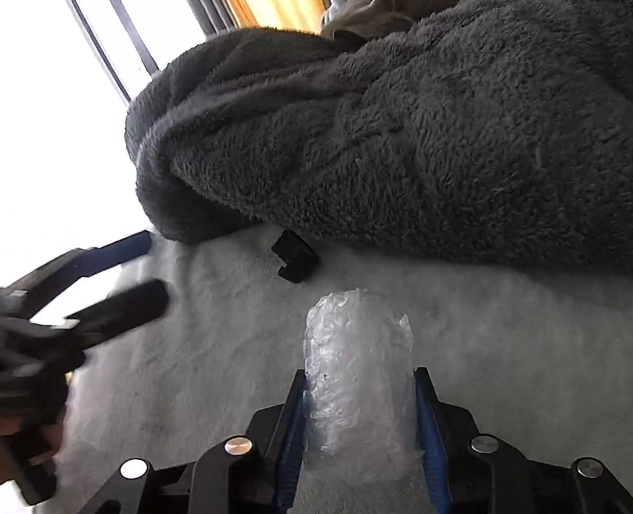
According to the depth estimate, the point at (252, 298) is twenty-three centimetres from the camera.
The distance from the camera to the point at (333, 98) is twenty-three centimetres.
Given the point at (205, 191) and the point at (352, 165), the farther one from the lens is the point at (205, 191).
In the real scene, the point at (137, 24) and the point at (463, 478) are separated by two hundred fifty-five centimetres, point to point.
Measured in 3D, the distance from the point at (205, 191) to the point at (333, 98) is eleven centimetres.
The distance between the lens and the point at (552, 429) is ten centimetres.
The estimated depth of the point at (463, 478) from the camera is six centimetres.
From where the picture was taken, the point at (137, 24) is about one hundred seventy-one centimetres away.
